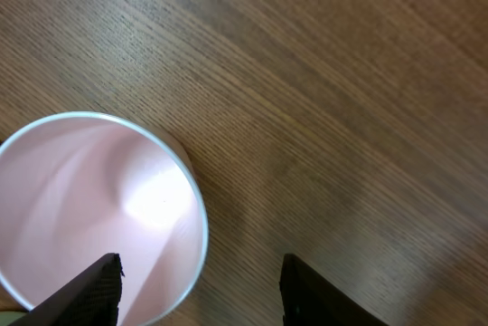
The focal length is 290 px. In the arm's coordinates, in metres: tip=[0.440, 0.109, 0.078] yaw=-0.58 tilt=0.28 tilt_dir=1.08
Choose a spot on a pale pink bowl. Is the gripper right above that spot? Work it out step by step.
Pale pink bowl: at (89, 194)
Spot straight below the gripper: (204, 192)
Offset right in the image ≈ -0.067 m
Offset up in the image ≈ 0.002 m
Image right, in the arm's axes = (cos(yaw), sin(yaw)) = (cos(-0.58), sin(-0.58)) = (0.836, -0.548)
Image up, in the arm's axes = (-sin(yaw), cos(yaw)) = (0.548, 0.836)
Move = offset right × image right + offset up × image up = -0.067 × (0.836, -0.548) + 0.002 × (0.548, 0.836) = (-0.055, 0.038) m
Target = tip + move = (0.440, 0.109) + (-0.055, 0.038) = (0.385, 0.147) m
Length of the move = √((-0.055)² + 0.038²) = 0.067 m
Lined up (within 0.02 m)? 0.067 ≥ 0.02, so no
